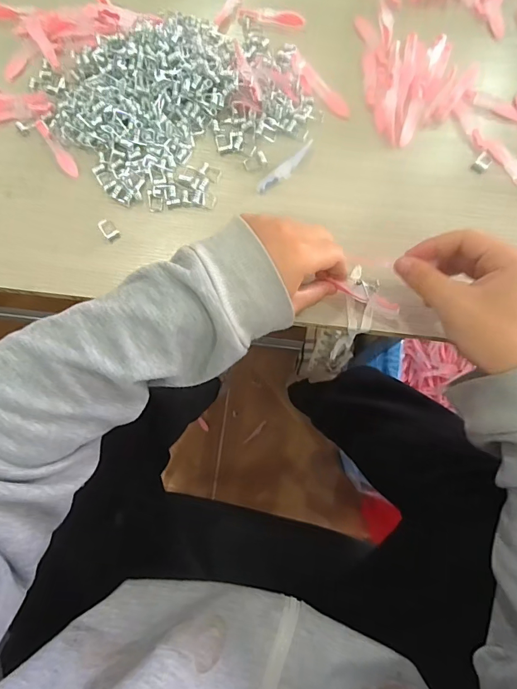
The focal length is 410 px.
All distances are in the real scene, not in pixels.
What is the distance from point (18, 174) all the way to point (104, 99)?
0.121 m

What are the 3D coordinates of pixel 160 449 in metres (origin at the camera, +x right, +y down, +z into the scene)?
(-0.118, 0.125, 0.496)

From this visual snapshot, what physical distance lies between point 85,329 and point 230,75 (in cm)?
32.2

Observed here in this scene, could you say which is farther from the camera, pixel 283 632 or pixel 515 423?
pixel 283 632

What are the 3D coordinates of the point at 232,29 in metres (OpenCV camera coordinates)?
(-0.031, -0.372, 0.475)

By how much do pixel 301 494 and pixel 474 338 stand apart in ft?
2.909

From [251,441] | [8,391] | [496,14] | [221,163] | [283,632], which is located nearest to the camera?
[8,391]

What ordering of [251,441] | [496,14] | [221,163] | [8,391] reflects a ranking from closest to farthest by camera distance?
[8,391], [221,163], [496,14], [251,441]

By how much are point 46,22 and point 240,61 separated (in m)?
0.241

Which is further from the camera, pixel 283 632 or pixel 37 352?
pixel 283 632

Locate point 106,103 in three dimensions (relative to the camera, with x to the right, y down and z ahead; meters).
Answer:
(-0.162, -0.255, 0.427)

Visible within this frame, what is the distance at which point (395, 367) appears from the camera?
0.747 m

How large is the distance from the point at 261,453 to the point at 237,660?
2.571 ft

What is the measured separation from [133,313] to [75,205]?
20.1 centimetres

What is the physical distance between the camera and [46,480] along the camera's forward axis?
0.312 m

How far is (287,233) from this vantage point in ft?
1.030

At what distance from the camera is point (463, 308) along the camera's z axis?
1.001ft

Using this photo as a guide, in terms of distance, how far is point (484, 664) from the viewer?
0.342 metres

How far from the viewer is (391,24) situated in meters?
0.468

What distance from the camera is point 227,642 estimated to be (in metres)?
0.333

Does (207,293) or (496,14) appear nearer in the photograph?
(207,293)

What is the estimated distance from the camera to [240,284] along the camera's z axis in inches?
12.07

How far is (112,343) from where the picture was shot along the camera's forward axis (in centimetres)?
29.3
